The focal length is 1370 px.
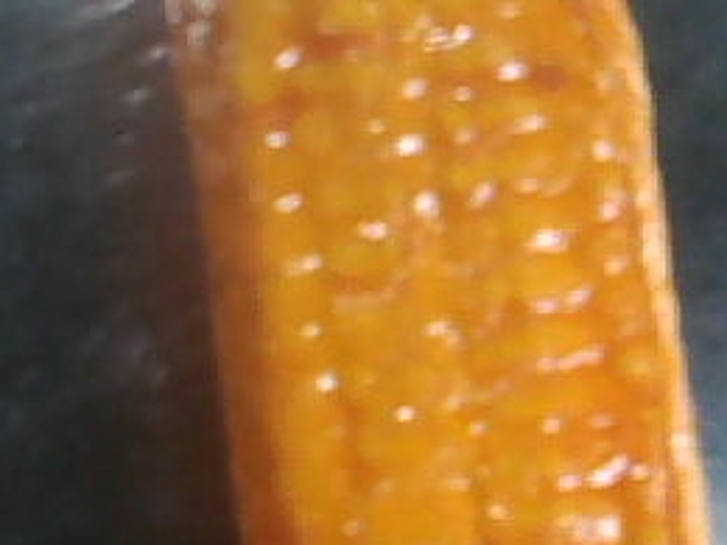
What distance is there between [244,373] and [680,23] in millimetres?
83

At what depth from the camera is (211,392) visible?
135 millimetres

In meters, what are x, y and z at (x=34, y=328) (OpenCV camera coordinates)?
(-0.030, 0.005, 0.132)

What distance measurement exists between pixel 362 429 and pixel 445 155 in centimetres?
2.0

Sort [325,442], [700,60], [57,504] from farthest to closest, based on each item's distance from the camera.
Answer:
[700,60] → [57,504] → [325,442]

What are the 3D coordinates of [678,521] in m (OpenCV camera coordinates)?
(0.023, 0.018, 0.097)

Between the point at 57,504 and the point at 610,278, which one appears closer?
the point at 610,278

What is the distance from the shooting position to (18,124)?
135 mm

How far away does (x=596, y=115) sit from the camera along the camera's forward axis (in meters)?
0.10

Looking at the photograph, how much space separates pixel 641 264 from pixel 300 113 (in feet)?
0.09

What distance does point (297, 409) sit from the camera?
96mm

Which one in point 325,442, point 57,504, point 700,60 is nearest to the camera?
point 325,442

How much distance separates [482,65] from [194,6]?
0.02 metres

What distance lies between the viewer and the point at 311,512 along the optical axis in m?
0.10

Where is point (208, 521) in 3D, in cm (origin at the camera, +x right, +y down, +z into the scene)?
(-1.5, 2.4, 13.2)

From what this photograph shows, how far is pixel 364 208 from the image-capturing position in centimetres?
9.8

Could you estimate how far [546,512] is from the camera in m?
0.09

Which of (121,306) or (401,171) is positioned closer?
(401,171)

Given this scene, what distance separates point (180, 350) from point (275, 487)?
0.04 m

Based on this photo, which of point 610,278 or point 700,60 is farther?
point 700,60

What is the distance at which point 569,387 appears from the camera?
9.6 centimetres

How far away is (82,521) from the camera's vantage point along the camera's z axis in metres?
0.13

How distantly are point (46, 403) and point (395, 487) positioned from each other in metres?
0.05
